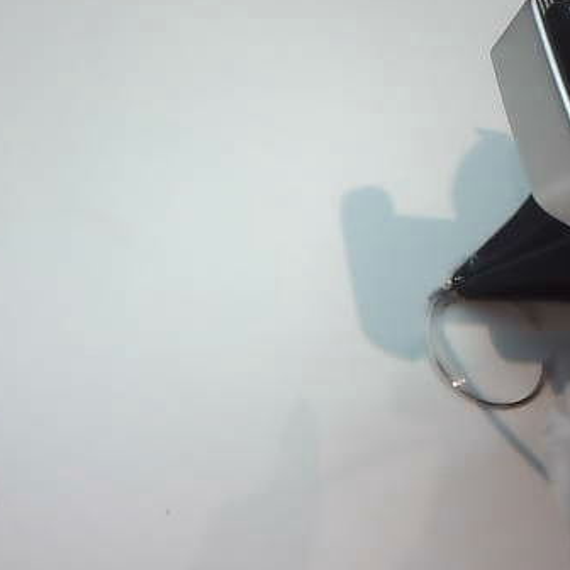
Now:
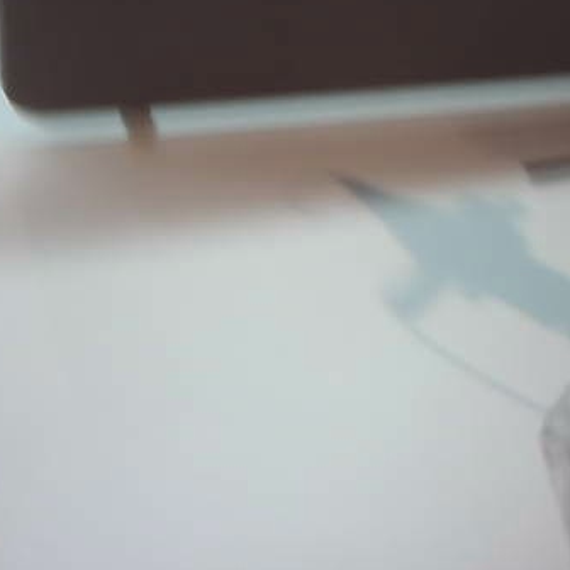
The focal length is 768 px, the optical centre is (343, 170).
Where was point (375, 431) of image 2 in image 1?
[331, 102]
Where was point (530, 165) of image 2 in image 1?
out of view
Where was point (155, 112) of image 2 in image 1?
out of view
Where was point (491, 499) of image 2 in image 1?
[446, 171]
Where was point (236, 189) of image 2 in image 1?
out of view
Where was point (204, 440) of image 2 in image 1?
[143, 97]
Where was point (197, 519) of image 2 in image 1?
[137, 172]
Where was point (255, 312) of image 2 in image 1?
out of view
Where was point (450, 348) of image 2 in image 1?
[414, 28]
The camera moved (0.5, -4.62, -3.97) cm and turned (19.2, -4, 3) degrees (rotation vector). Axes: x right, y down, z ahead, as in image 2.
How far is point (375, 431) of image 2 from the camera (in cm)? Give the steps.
Match in image 1: (331, 102)
Lens distortion: small
With the camera's turn undone = (331, 102) rotated by (-19.2, 4, -3) degrees = (389, 363)
Parallax in y = 363 − 431 = -68 px
Pixels from centre = 363 − 170 = 193 px
Depth = (focal length × move down − pixels from centre × move ahead) / parallax = (768 × (-4.62) − 193 × (-3.97)) / (-68) = (-3548.16 − (-766.21)) / (-68) = -2781.95 / (-68) = 40.9 cm
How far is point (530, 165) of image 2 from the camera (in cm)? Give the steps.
Match in image 1: out of view, so can't triangulate
Estimated depth ≈ 70.3 cm
